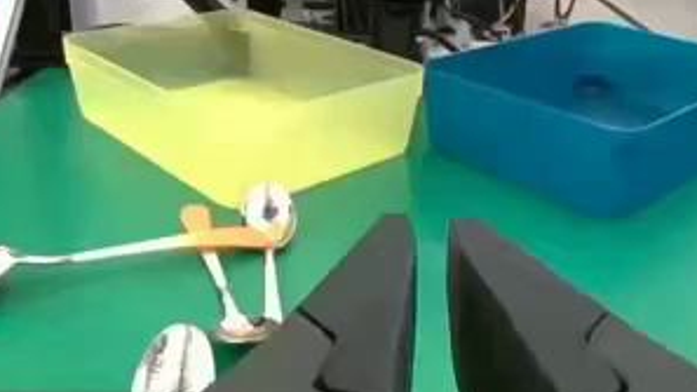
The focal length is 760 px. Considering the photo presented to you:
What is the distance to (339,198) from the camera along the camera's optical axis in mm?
548

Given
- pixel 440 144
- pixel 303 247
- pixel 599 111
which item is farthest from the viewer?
pixel 599 111

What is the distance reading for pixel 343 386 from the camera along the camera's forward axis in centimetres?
6.3

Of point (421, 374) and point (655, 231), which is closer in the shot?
point (421, 374)

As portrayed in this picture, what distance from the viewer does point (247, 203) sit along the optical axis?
50.4 cm

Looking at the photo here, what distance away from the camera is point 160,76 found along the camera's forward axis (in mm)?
722

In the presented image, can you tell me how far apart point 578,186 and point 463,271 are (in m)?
0.45

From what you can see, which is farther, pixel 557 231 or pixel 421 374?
pixel 557 231

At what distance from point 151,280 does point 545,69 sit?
17.69 inches

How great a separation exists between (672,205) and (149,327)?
373 mm

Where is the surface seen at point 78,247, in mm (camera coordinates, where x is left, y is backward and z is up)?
(170, -485, -32)

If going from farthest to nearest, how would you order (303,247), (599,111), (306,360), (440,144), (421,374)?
(599,111) > (440,144) > (303,247) > (421,374) > (306,360)

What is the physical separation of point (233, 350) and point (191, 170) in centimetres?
20.0

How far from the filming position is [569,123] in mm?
494

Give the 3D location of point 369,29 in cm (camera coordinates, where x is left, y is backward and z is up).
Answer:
(-2.2, -77.1, 17.2)

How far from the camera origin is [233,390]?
6.3 centimetres

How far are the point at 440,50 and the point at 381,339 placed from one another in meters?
0.74

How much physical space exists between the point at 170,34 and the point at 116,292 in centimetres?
34.2

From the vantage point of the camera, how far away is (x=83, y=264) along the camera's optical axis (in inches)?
18.34

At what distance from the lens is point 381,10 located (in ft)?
2.43

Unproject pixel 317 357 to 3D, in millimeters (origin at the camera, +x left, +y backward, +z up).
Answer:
(3, -67, -14)

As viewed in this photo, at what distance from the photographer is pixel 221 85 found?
75.5 centimetres

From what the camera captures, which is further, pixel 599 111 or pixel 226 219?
pixel 599 111
